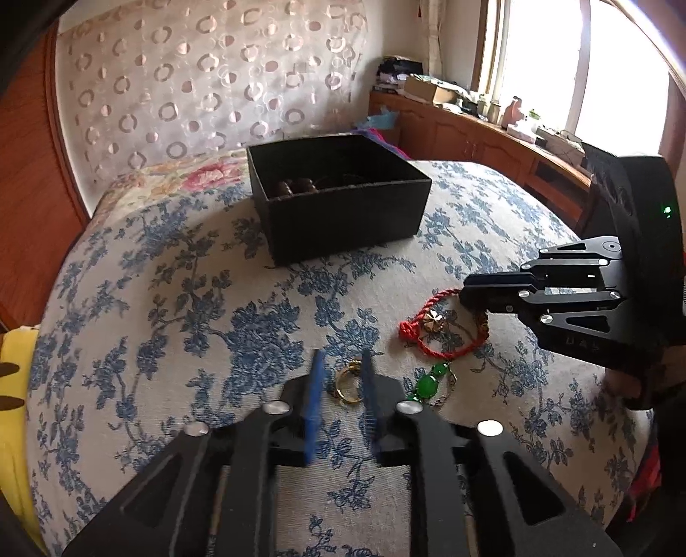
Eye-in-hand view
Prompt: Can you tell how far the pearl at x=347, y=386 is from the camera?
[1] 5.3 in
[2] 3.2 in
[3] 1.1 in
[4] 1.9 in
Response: [1] 5.3 in

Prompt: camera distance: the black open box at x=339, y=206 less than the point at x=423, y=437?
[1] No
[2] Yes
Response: [1] No

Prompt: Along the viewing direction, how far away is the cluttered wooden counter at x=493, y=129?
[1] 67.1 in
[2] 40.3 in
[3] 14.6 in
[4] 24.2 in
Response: [2] 40.3 in

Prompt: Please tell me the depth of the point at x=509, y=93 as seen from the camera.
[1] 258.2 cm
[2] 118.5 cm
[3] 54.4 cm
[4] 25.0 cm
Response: [2] 118.5 cm

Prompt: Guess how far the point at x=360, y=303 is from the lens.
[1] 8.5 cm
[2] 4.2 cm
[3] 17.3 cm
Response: [3] 17.3 cm

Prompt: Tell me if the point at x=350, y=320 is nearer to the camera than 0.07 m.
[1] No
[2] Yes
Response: [1] No

